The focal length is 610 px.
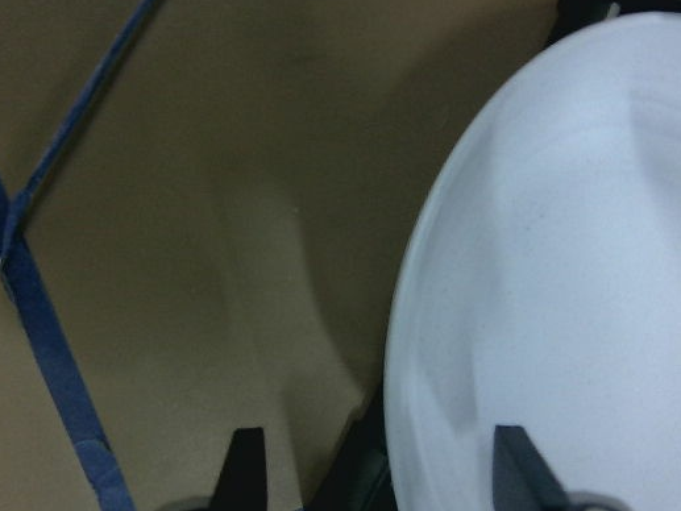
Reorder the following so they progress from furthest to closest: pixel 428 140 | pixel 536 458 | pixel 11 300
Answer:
pixel 428 140
pixel 11 300
pixel 536 458

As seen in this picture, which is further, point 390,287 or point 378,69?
point 390,287

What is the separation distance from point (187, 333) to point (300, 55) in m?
0.091

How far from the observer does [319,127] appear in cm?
18.6

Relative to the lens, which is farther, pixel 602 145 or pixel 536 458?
pixel 602 145

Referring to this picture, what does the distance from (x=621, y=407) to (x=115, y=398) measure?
0.167 meters

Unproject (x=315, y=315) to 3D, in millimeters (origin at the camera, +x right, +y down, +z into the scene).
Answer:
(-8, 20, 202)

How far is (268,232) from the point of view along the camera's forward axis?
0.622ft

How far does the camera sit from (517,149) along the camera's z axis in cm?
17.1

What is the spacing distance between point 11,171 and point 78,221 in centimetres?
2.2

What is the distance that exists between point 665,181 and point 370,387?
0.120 metres

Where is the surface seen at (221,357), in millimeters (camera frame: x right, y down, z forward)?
(-38, 33, 195)

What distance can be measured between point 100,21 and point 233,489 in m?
0.124

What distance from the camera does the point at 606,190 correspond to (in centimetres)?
19.5

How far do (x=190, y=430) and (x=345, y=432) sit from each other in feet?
0.177

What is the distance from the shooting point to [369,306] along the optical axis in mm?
207

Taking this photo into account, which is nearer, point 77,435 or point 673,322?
point 77,435

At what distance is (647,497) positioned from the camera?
8.34 inches

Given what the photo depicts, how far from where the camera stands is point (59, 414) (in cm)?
18.5

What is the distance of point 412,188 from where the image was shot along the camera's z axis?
0.201 meters

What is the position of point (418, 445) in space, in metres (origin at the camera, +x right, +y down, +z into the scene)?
(0.021, 0.051, 0.166)

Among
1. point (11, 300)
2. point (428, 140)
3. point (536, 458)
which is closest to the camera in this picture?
point (536, 458)

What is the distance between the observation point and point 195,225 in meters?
0.182
